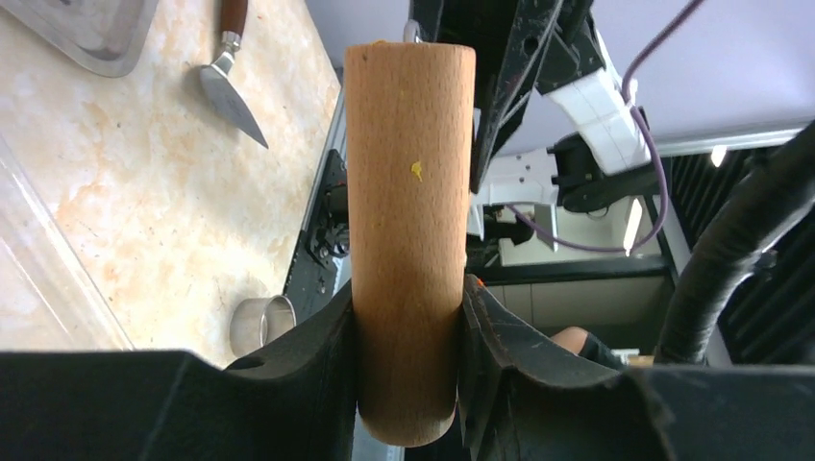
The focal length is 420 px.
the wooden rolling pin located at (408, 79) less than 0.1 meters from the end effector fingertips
Yes.
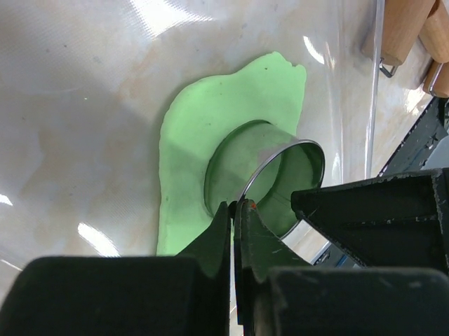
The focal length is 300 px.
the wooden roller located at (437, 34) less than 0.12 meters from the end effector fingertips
No.
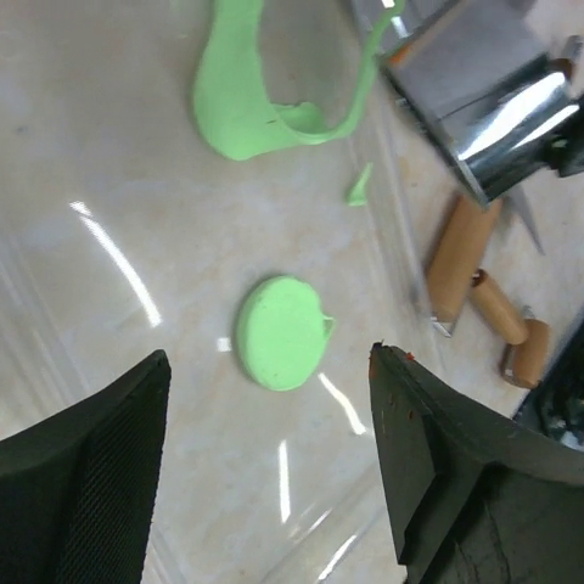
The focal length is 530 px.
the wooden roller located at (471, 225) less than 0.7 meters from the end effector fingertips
Yes.
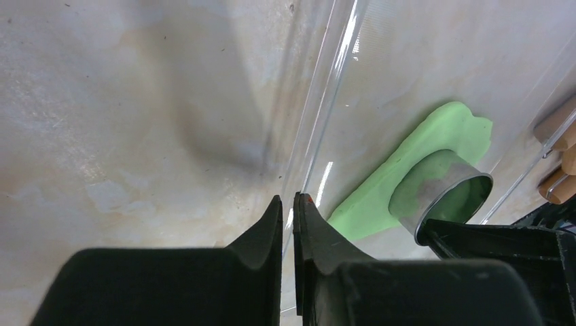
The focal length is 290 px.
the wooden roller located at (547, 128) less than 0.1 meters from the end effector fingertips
No.
